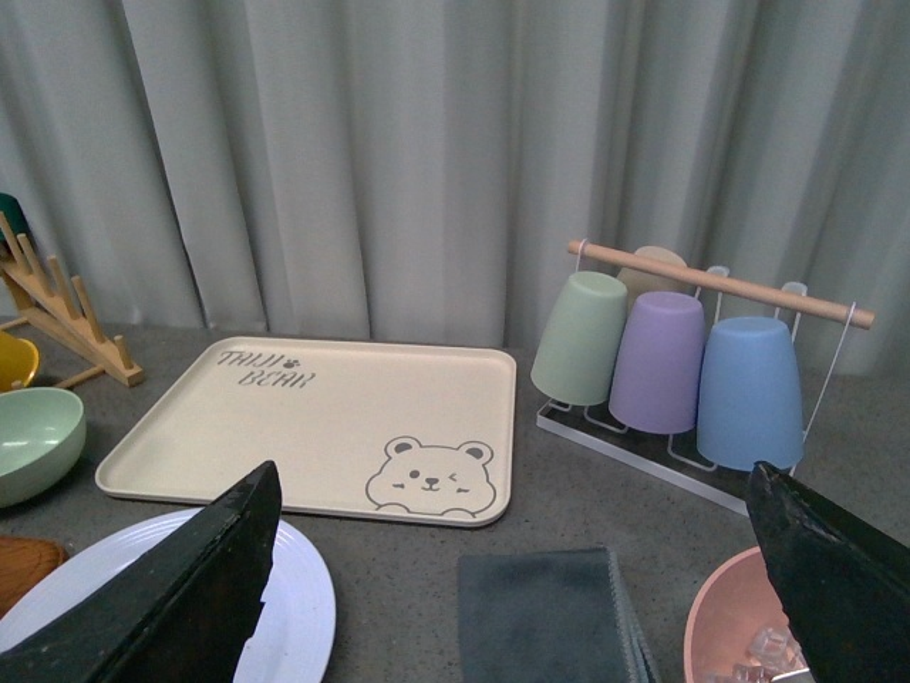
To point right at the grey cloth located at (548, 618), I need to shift 5.4cm to the right and 27.9cm down.
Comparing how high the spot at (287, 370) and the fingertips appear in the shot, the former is higher.
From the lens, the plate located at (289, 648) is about 35.7cm away.
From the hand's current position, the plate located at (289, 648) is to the left.
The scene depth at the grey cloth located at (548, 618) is 38.1cm.
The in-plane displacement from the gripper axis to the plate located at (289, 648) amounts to 11.4cm to the left and 27.3cm down.
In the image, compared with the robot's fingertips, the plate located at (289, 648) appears lower.
